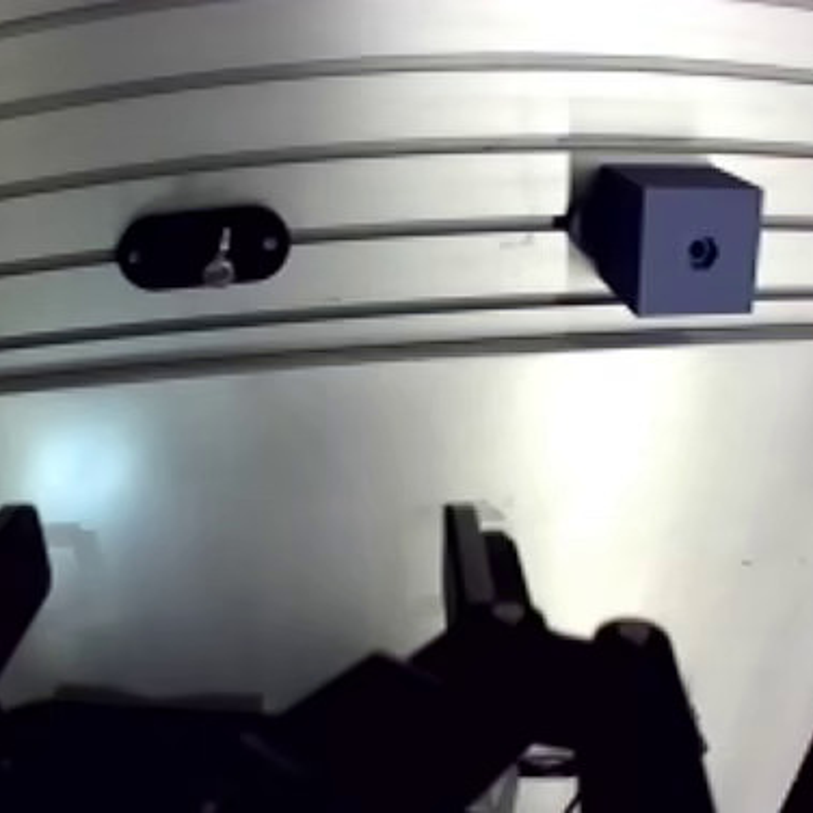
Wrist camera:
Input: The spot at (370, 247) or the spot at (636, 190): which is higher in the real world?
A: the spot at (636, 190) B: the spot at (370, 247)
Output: A
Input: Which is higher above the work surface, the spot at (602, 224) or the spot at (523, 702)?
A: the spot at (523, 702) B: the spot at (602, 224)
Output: A
